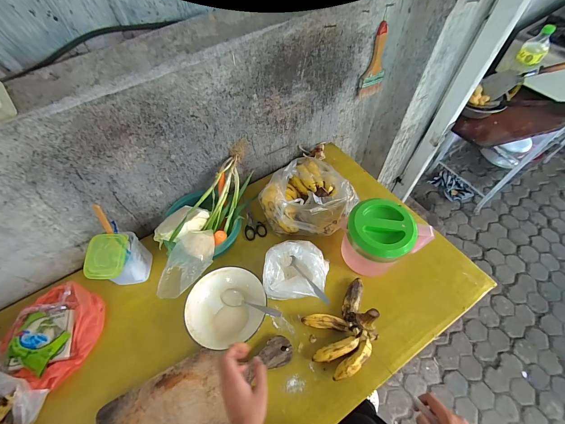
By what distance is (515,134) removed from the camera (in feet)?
3.040

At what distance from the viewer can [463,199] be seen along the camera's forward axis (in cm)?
159.7

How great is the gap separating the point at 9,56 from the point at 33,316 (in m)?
0.503

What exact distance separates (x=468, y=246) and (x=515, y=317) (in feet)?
1.273

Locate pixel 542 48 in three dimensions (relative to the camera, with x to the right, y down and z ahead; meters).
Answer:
(0.851, -0.535, 0.871)

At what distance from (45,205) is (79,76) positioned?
26.6cm

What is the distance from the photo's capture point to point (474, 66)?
2.599 ft

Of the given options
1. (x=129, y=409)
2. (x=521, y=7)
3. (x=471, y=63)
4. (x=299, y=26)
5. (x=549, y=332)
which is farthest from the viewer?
(x=549, y=332)

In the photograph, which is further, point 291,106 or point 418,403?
point 291,106

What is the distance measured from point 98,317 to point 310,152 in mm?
721

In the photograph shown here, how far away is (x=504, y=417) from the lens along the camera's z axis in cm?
106.6

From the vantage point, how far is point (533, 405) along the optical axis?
1.088 meters

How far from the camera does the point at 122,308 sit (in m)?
0.606

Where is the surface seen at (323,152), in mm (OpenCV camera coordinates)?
(128, -183, 826)

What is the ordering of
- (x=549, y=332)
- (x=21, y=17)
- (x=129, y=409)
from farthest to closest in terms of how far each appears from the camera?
(x=549, y=332), (x=129, y=409), (x=21, y=17)

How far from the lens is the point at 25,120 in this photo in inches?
16.78

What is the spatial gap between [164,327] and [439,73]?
100.9 centimetres

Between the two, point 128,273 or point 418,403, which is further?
point 128,273

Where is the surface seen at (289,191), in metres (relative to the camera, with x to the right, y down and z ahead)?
(0.020, -0.056, 0.727)

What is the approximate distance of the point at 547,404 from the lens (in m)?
1.081

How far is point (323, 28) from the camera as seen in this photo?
1.976 feet

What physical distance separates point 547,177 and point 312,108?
71.46 inches

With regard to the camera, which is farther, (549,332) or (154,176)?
(549,332)
